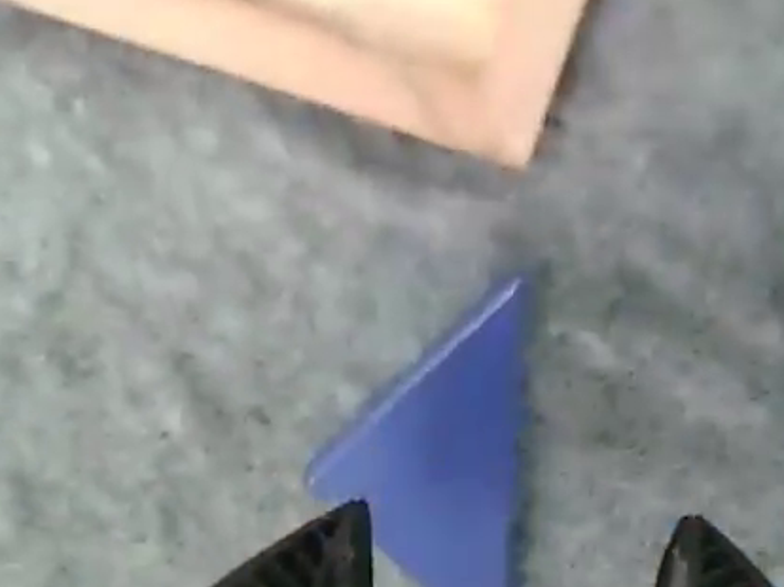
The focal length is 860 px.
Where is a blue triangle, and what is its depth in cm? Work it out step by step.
Position in the image: (451, 455)
Edges: (318, 448), (520, 462)
Size in pixels = √((520 - 318)² + (462 - 448)²) = 202 px
Physical size ≈ 3.5 cm
Distance from the camera = focal length × physical size / size in pixels = 860 × 3.5 / 202 = 14.9 cm
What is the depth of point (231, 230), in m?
0.14
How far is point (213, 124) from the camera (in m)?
0.13
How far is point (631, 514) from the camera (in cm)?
15.2
